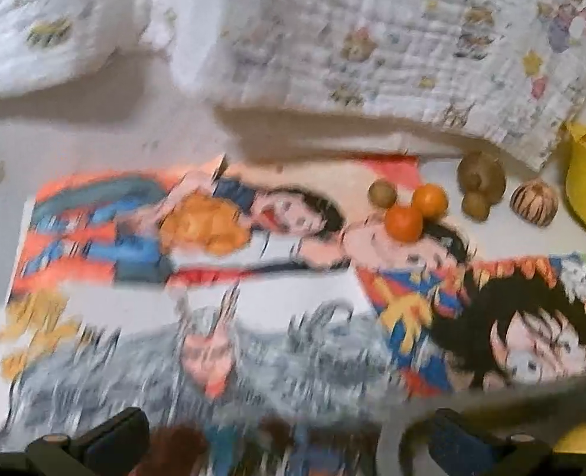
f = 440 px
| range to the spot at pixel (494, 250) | 37 cm |
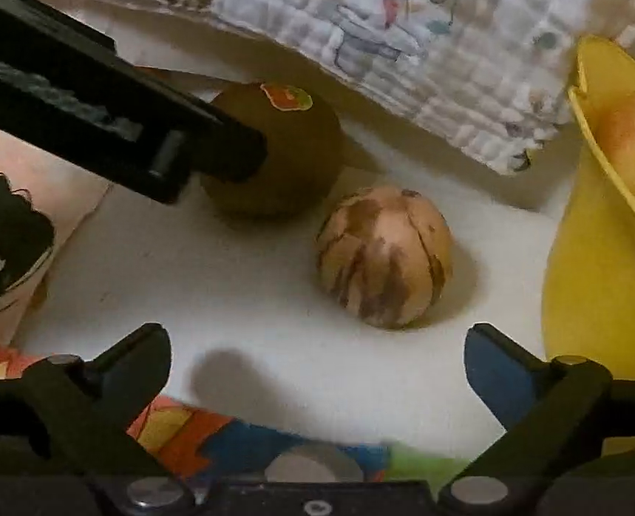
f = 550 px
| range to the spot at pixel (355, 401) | 18 cm |
